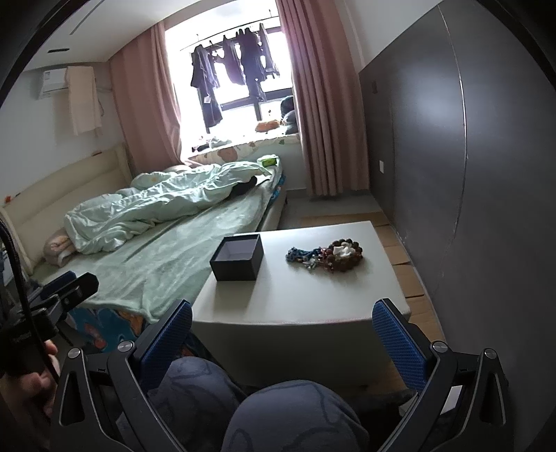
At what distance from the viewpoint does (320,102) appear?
1.470 meters

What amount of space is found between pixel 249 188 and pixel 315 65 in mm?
1243

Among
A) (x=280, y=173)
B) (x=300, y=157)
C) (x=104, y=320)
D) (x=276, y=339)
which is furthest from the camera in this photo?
(x=300, y=157)

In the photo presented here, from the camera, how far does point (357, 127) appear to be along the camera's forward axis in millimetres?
1588

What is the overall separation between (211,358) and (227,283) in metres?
0.208

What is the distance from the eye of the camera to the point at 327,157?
1.714 m

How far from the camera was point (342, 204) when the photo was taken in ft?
5.978

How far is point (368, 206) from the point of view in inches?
66.45

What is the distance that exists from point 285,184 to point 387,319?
2024mm

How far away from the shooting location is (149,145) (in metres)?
1.870

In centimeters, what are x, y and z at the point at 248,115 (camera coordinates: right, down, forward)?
(-44.4, -169.6, 254.6)

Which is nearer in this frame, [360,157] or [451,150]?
[451,150]

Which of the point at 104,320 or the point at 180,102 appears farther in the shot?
the point at 180,102

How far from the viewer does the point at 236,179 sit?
1.077m

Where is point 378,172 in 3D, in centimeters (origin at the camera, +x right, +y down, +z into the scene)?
(77.8, -53.1, 152.0)

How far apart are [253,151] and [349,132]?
90.0cm

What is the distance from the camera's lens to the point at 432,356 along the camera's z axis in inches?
2.21

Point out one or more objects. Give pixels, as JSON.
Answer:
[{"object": "box", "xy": [238, 257]}]
